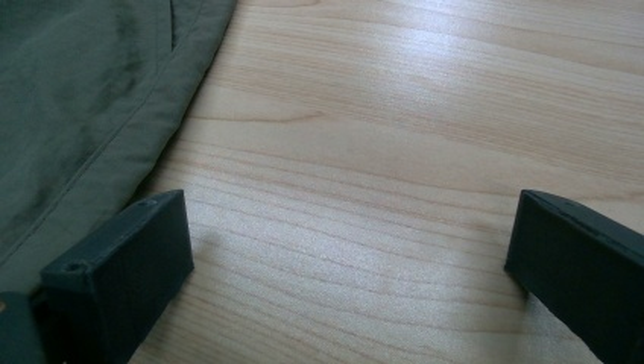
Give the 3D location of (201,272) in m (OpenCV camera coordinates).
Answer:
(-0.035, 0.026, 0.096)

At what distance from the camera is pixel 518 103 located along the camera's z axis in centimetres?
12.3

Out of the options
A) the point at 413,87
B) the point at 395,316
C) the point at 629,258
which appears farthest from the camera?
the point at 413,87

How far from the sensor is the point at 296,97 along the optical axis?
0.12 m

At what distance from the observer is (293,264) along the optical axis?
0.317ft

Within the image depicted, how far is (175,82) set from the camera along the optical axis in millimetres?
121

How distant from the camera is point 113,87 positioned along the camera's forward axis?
0.358 feet

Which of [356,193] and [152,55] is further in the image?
[152,55]

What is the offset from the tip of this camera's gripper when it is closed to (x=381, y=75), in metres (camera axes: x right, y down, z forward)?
(0.015, -0.048, 0.017)

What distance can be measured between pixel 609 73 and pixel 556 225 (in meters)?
0.10

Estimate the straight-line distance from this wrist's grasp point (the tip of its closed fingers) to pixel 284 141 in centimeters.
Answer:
3.0

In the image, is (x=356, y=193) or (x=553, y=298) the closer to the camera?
(x=553, y=298)

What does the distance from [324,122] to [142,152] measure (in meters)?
0.06

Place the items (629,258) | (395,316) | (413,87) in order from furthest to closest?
(413,87) > (395,316) > (629,258)

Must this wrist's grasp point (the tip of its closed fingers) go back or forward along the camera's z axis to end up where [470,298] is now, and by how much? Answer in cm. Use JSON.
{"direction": "back", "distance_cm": 2.0}

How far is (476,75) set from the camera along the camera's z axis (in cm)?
12.9

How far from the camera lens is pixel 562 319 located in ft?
0.23

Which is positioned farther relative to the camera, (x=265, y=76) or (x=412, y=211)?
(x=265, y=76)

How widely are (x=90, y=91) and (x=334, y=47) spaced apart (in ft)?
0.30

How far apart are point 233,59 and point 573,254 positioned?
0.13 m

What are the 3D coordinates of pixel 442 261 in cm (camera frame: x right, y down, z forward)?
(3.6, 2.4, 9.7)

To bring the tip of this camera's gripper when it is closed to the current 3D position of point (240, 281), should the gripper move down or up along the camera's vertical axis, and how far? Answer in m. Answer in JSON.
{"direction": "down", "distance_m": 0.022}

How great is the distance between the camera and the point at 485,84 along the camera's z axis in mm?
127

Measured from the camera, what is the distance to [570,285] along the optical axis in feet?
0.22

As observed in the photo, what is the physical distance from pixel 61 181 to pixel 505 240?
0.13 meters

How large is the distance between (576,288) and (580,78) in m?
0.10

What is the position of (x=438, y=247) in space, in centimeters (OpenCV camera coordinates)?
(3.5, 2.0, 9.9)
